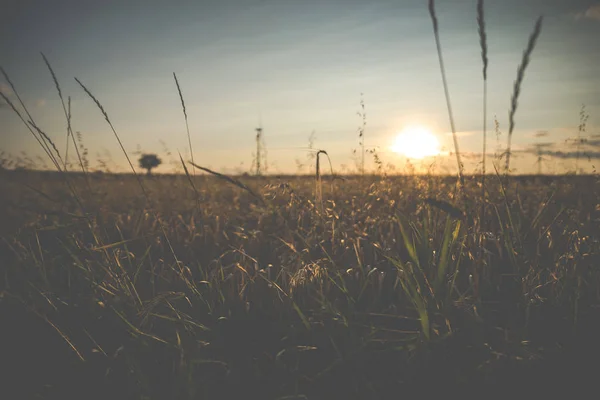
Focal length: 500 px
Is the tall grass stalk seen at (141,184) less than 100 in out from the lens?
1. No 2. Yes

2

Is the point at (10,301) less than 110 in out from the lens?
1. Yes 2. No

1

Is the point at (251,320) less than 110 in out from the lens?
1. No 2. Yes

2

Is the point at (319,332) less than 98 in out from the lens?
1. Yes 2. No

1

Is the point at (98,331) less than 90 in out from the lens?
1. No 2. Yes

2

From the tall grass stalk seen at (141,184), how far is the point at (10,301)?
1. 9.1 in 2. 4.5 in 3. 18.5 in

3

